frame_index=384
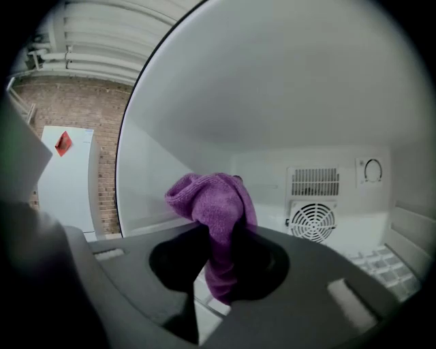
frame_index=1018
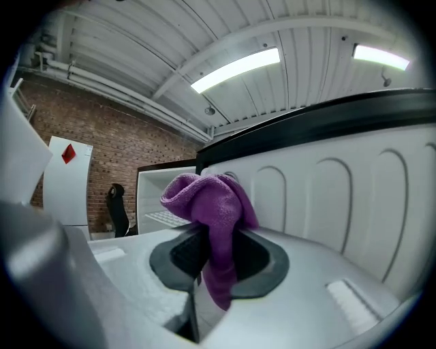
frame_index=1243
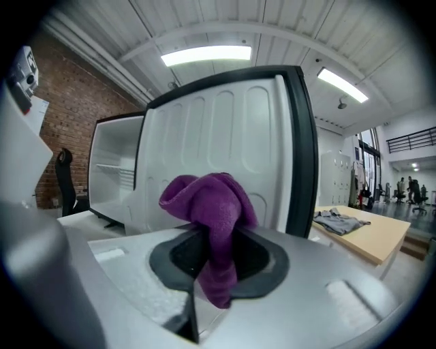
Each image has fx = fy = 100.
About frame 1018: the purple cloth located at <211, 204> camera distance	9.2 centimetres
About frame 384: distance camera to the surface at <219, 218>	8.4 centimetres
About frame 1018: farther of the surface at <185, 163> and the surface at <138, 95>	the surface at <138, 95>
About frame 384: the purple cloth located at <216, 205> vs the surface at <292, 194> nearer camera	the purple cloth located at <216, 205>
